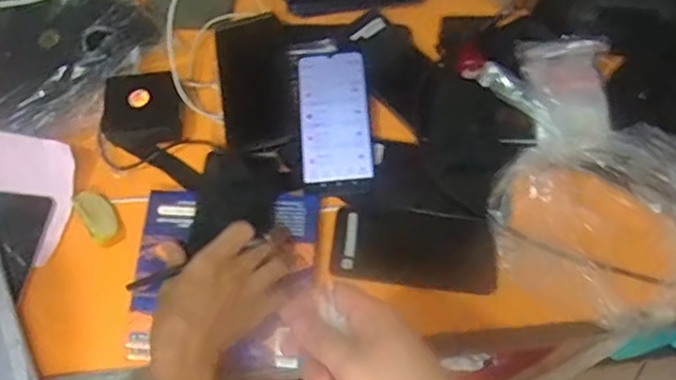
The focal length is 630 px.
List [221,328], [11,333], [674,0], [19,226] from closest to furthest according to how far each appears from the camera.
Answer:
[221,328], [11,333], [19,226], [674,0]

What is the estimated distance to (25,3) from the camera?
70.1cm

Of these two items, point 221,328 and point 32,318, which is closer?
point 221,328

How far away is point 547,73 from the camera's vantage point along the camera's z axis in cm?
65.7

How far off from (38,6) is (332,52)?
0.335m

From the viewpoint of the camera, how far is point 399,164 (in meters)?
0.662

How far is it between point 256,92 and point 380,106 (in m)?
0.139

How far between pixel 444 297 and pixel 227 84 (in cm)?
32.5

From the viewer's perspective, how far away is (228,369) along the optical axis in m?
0.611

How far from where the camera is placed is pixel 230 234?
56.8 centimetres

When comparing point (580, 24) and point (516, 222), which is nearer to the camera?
point (516, 222)

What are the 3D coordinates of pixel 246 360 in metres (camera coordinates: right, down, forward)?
(-0.088, 0.165, 0.606)

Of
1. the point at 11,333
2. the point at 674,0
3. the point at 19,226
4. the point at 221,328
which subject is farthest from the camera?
the point at 674,0

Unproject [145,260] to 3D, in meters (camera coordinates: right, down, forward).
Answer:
(-0.193, 0.071, 0.629)

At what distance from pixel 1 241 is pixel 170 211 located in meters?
0.182

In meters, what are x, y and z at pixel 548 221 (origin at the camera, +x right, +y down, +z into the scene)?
(0.209, 0.031, 0.625)

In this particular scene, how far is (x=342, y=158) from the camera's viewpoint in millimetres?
662

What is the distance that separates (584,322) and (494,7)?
0.366 meters

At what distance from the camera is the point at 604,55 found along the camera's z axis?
729 mm

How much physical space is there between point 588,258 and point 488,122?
18.3 cm

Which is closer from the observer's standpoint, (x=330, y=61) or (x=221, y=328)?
(x=221, y=328)

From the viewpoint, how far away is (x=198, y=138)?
2.268 ft

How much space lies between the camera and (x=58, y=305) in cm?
63.6
